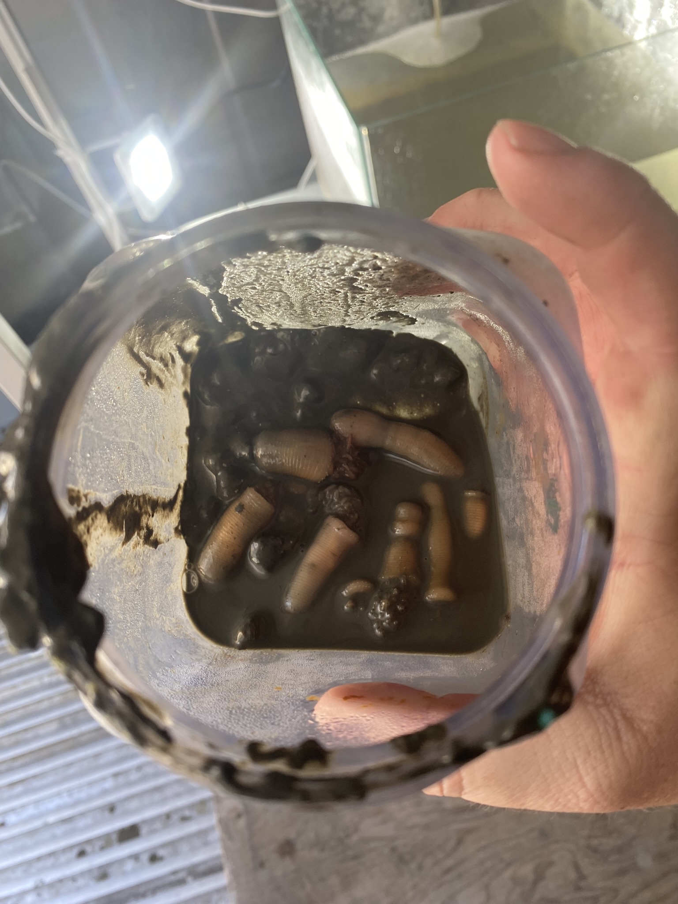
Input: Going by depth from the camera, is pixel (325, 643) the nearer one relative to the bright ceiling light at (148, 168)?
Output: yes
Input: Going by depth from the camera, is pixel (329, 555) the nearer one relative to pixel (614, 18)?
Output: yes
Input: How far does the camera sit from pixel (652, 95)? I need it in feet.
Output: approx. 4.5 feet
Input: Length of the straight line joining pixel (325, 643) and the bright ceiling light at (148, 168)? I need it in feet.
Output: approx. 3.6 feet
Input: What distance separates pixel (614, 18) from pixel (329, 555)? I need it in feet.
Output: approx. 4.3 feet
